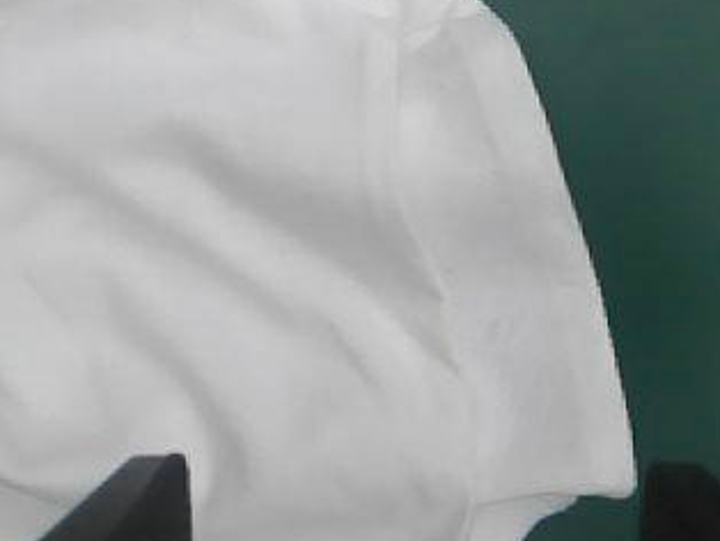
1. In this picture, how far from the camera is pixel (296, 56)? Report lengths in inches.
Roughly 10.4 in.
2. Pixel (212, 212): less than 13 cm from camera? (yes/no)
No.
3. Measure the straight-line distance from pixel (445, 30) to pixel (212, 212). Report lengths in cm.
I'd say 7.1 cm.
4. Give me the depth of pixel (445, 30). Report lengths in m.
I'd estimate 0.259 m.
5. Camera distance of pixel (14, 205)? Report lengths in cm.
28.4 cm from the camera.
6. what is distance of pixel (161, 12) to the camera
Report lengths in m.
The camera is 0.270 m from pixel (161, 12).
